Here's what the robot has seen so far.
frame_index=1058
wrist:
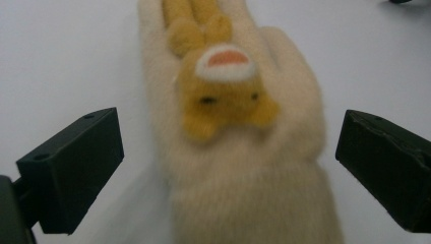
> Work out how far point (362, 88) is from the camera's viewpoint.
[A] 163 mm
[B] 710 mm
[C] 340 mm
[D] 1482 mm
A
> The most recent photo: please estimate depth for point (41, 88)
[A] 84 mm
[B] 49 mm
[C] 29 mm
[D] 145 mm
D
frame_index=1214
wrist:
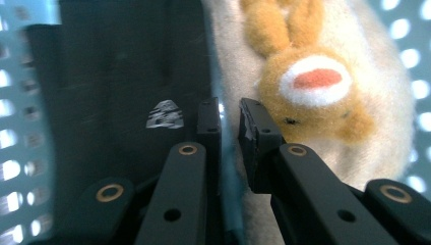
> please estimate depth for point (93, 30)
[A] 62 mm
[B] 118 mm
B
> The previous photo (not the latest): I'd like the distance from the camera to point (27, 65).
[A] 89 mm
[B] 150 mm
B
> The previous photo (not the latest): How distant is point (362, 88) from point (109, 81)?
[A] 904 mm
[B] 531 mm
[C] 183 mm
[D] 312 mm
C
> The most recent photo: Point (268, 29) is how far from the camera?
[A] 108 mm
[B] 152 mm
A
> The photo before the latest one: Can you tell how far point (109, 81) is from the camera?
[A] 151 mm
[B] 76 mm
A
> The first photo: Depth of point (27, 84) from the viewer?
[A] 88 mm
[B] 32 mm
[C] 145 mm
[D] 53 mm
C
